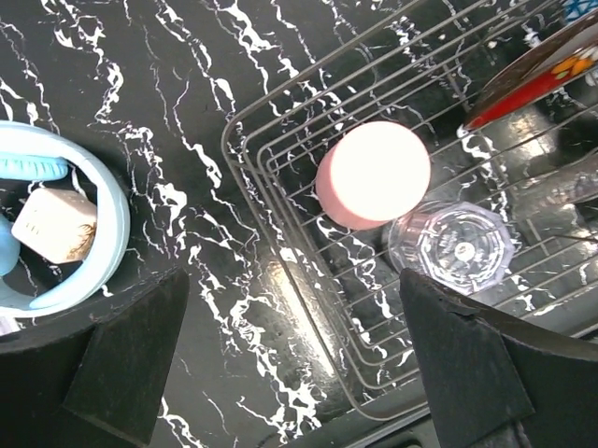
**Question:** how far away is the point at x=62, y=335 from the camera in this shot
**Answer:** about 0.075 m

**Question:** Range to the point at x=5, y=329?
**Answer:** about 0.417 m

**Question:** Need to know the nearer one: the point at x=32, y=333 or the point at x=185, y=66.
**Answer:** the point at x=32, y=333

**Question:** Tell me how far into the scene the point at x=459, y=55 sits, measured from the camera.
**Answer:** about 0.356 m

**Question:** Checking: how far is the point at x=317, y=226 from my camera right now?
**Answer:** about 0.378 m

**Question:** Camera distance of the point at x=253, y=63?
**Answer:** about 0.381 m

